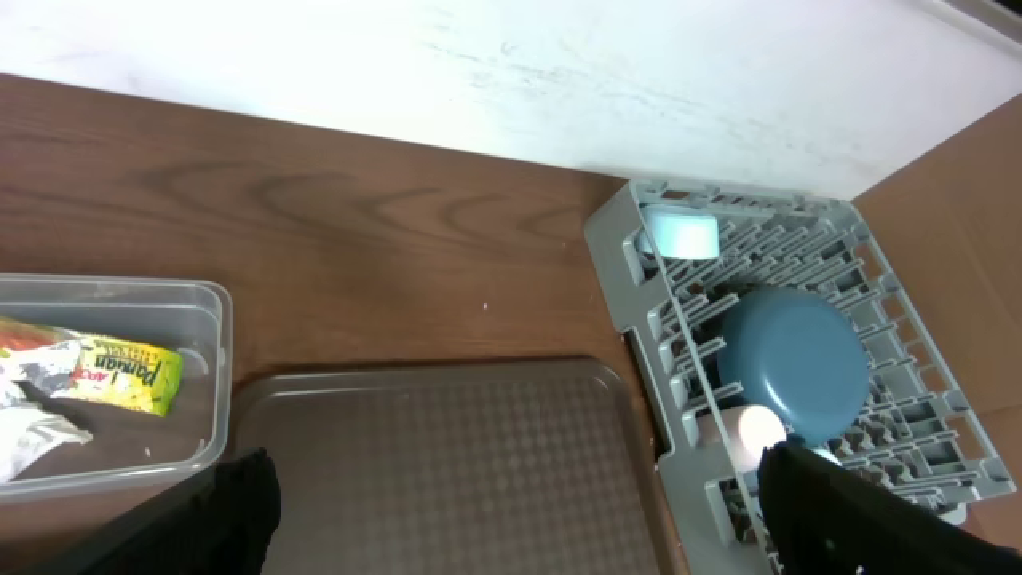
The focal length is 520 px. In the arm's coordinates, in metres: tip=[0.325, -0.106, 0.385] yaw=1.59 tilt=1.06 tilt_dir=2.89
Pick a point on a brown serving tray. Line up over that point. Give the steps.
Brown serving tray: at (463, 470)
Spot straight below the gripper: (291, 562)
Gap right in the image ~ 0.136 m
Gap up in the image ~ 0.082 m
Image right, in the arm's axes = (cos(yaw), sin(yaw)) = (cos(1.59), sin(1.59)) = (-0.019, 1.000)
Image up, in the arm's axes = (-sin(yaw), cos(yaw)) = (-1.000, -0.019)
Move = gap right * image right + gap up * image up = 0.136 * (-0.019, 1.000) + 0.082 * (-1.000, -0.019) = (-0.085, 0.134) m
Goal = tip + move = (0.325, -0.106) + (-0.085, 0.134) = (0.240, 0.028) m
Distance to move = sqrt((-0.085)**2 + 0.134**2) = 0.159 m
Lined up already (within 0.02 m)? 0.159 >= 0.02, so no
